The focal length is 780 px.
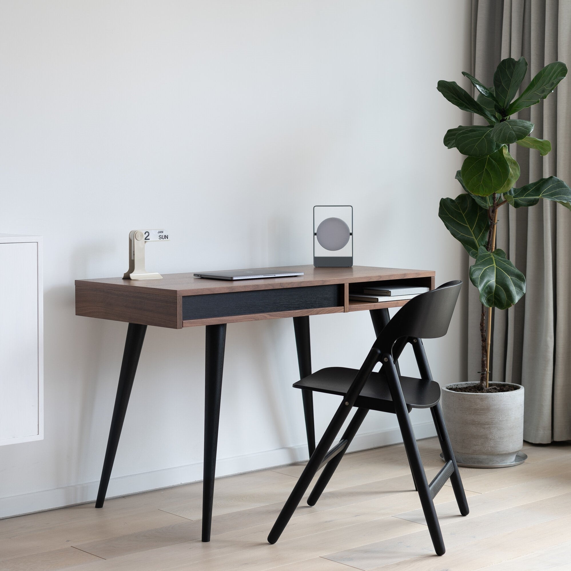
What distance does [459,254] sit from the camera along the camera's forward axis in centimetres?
362

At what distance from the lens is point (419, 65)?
134 inches

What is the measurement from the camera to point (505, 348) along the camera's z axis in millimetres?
3537

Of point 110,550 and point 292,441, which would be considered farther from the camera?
point 292,441

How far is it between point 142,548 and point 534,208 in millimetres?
2166

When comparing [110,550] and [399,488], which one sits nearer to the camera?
[110,550]

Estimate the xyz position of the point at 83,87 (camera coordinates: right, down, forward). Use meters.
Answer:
(-0.66, -0.65, 2.57)

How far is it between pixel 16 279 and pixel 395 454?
5.89ft

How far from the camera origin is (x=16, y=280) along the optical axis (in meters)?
2.10

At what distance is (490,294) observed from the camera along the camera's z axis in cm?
282

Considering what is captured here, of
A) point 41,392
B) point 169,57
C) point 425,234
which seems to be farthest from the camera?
point 425,234

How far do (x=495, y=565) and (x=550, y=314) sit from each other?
1.48m

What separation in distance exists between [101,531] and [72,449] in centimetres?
35

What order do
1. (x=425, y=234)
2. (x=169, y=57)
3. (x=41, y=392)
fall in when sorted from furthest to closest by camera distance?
(x=425, y=234)
(x=169, y=57)
(x=41, y=392)

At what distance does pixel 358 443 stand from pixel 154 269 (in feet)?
3.92

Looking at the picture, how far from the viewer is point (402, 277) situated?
271 cm

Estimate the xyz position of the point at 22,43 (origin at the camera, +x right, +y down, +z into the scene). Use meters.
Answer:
(-0.82, -0.76, 2.44)

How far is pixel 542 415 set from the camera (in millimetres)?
3346

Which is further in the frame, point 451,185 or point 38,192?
point 451,185

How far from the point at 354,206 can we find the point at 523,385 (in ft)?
3.60

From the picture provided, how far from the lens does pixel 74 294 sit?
8.51ft

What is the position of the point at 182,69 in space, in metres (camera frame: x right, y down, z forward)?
(-0.36, -0.77, 2.77)

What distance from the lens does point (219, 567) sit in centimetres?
209
